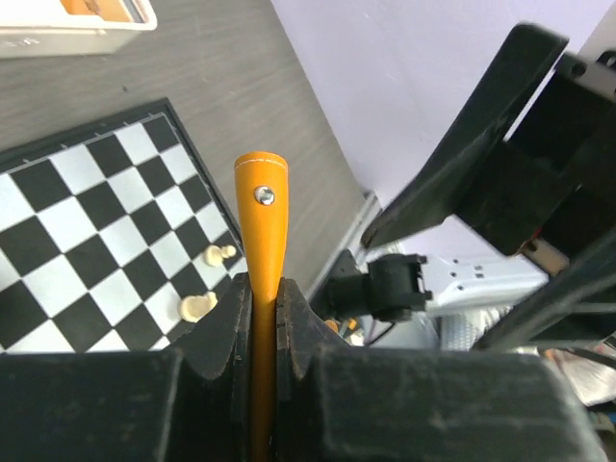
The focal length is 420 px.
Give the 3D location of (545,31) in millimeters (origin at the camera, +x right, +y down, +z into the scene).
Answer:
(101, -85, 186)

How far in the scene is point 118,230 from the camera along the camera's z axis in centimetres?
35.0

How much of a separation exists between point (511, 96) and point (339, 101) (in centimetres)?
63.5

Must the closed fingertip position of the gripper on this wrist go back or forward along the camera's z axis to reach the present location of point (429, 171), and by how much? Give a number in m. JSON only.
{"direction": "forward", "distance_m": 0.045}

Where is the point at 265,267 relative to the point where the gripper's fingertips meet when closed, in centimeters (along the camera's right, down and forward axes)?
(0.4, -0.8, -2.6)

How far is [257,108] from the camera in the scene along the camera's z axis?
0.611 m

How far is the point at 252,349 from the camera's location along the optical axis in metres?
0.109

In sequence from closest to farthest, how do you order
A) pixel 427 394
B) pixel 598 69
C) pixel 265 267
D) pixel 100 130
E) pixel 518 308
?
pixel 427 394
pixel 265 267
pixel 518 308
pixel 598 69
pixel 100 130

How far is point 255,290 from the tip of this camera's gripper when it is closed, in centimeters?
2.8

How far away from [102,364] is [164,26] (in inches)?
21.55

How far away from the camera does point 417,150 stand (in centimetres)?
79.3

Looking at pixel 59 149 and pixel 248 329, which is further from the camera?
pixel 59 149

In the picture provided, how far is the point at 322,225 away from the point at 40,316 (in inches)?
18.27

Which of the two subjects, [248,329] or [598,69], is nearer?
[248,329]

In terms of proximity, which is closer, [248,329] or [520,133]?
[248,329]

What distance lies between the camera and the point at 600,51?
19.2 cm

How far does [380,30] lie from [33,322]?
669 mm

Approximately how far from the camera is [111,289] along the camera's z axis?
33.1 centimetres

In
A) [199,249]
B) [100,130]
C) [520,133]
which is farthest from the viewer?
[199,249]

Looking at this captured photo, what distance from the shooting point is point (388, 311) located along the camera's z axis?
0.560 metres

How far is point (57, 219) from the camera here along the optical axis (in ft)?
1.006

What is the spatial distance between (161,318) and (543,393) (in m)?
0.370

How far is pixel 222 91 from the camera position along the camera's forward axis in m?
0.554

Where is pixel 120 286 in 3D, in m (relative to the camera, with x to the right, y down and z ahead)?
(-0.159, 0.047, 0.338)

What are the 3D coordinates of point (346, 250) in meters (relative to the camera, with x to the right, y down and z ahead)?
(0.062, 0.033, 0.710)

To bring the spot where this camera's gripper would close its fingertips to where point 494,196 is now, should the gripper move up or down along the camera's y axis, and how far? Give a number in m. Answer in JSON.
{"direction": "up", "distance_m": 0.036}

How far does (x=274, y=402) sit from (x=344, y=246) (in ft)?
2.057
